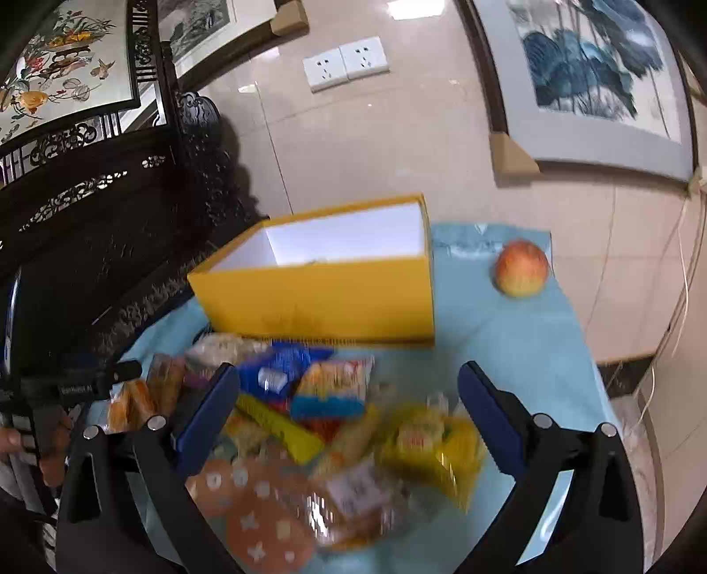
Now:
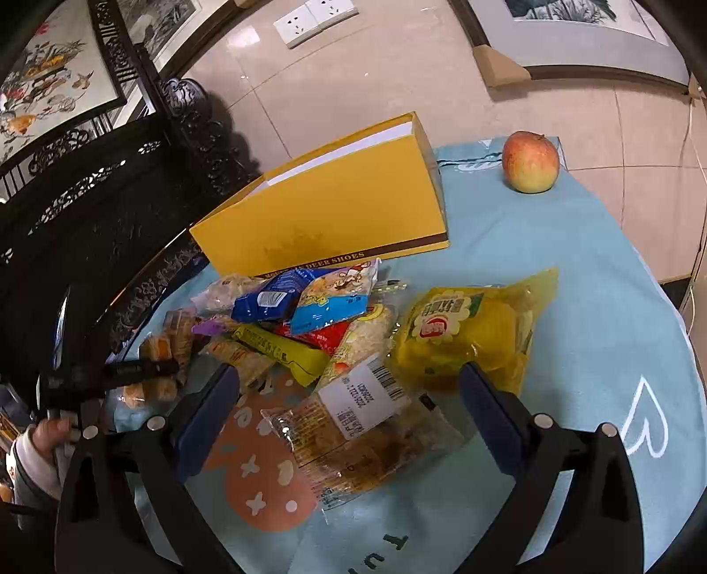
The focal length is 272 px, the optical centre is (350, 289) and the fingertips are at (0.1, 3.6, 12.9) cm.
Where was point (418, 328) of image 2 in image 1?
[402, 440]
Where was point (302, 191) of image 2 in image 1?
[311, 280]
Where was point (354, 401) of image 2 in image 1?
[352, 492]
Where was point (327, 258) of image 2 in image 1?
[321, 338]
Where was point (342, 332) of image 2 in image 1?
[337, 424]
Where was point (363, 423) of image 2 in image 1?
[358, 507]
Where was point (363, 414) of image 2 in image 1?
[358, 501]
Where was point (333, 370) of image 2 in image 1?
[330, 459]
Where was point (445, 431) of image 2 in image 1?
[416, 510]
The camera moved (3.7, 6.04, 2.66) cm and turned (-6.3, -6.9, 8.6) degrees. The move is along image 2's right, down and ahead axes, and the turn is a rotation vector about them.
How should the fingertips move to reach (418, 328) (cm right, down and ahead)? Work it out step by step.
Match in image 1: (402, 440)
Lens distortion: too large to triangulate
Depth ≈ 14.4 cm
Right of the camera = (x - centre x) · depth / focal length = (418 - 350) · 14.4 / 272 = 3.6 cm
Down from the camera = (y - centre y) · depth / focal length = (328 - 289) · 14.4 / 272 = 2.1 cm
Offset = (right, down, depth) - fingertips = (3.6, 2.1, 14.4) - (0.1, 3.6, 12.9) = (3.5, -1.5, 1.5) cm
Is that point where the fingertips would close? no
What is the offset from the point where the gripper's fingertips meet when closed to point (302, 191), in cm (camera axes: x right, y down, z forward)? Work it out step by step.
Match in image 1: (311, 280)
Lens distortion: too large to triangulate
Depth ≈ 25.4 cm
Right of the camera ≈ -4.7 cm
Down from the camera ≈ -9.6 cm
Offset = (right, down, depth) - fingertips = (-4.7, -9.6, 25.4) - (0.1, 3.6, 12.9) = (-4.8, -13.2, 12.5) cm
Is that point where the fingertips would close? no
